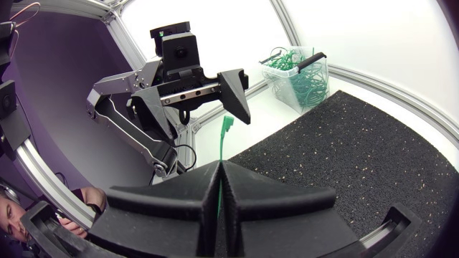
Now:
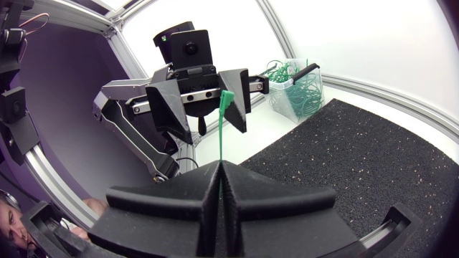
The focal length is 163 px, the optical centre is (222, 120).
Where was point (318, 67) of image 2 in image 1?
[324, 56]
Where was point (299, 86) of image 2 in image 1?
[304, 75]
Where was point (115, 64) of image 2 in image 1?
[115, 50]
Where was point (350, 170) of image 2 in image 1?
[353, 168]
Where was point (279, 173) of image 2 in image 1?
[280, 165]
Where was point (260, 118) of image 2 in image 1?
[263, 106]
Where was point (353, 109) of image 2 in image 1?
[359, 103]
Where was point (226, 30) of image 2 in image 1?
[230, 15]
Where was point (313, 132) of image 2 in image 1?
[316, 124]
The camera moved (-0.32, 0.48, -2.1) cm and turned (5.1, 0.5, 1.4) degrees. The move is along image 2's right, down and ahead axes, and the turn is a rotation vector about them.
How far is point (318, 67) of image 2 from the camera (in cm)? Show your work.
Same point in image 1: (324, 56)
Lens distortion: too large to triangulate
Depth ≈ 42.1 cm
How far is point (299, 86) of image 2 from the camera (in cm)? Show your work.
Same point in image 1: (304, 75)
Lens distortion: too large to triangulate
Depth ≈ 46.0 cm
